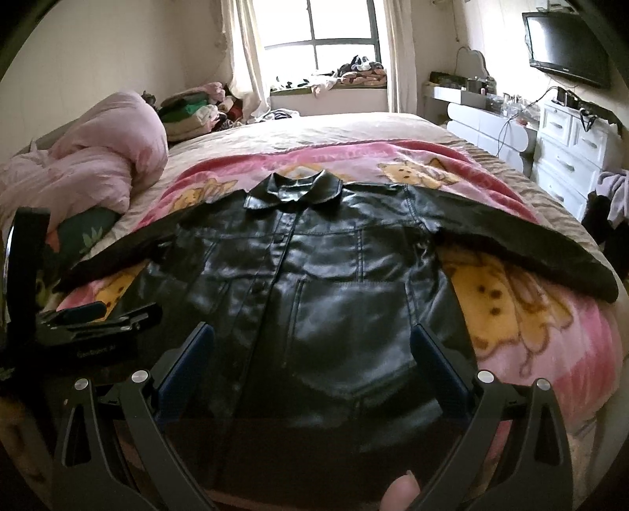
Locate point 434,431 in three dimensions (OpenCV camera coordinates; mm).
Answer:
(93, 130, 129)

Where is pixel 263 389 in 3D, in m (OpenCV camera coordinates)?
(-0.042, 0.116, 0.188)

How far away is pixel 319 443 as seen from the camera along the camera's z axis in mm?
144

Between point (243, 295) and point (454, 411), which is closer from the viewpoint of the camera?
point (454, 411)

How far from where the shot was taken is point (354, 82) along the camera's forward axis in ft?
7.55

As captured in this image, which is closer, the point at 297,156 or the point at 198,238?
the point at 198,238

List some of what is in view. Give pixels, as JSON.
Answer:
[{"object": "wall TV", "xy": [566, 43]}]

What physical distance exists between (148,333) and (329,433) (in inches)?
9.37

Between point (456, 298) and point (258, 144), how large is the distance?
42.68 inches

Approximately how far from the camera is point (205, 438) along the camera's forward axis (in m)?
0.15

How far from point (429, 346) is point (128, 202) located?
1.02 meters

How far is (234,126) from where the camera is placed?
2.05m

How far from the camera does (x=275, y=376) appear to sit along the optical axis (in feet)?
0.65

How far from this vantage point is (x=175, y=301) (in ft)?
0.93

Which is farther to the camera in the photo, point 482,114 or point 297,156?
point 482,114

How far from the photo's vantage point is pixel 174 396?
0.07m

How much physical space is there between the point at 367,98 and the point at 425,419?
3.14 m

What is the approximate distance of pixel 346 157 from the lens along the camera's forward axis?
0.68m
